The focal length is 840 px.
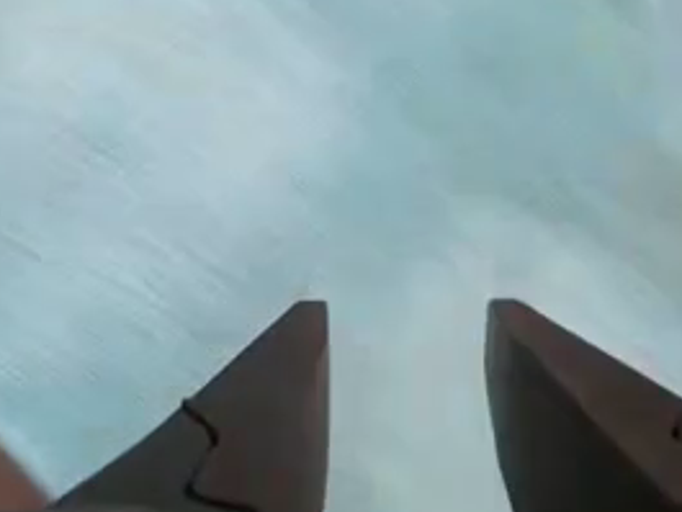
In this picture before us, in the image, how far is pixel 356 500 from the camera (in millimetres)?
199

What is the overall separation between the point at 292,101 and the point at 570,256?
9.3 centimetres

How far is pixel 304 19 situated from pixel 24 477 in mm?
148

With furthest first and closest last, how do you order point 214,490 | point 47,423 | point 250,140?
1. point 250,140
2. point 47,423
3. point 214,490

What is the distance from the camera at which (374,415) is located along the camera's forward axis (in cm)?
20.9

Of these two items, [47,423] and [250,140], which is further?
[250,140]

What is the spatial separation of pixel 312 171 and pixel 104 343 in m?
0.073

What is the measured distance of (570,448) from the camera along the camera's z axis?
0.079m

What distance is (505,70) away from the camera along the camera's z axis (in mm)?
266

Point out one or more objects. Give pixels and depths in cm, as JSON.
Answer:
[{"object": "towel", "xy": [359, 114], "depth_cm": 24.1}]

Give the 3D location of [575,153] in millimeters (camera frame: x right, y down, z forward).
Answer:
(74, -33, 263)

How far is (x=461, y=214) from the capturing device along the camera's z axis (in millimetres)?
240

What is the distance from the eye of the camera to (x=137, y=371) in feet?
0.637

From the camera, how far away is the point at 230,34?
23.7cm

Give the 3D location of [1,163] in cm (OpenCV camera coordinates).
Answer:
(-8.3, -2.3, 20.2)

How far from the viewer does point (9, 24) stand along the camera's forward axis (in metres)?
0.217

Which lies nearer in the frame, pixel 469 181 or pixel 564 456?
pixel 564 456
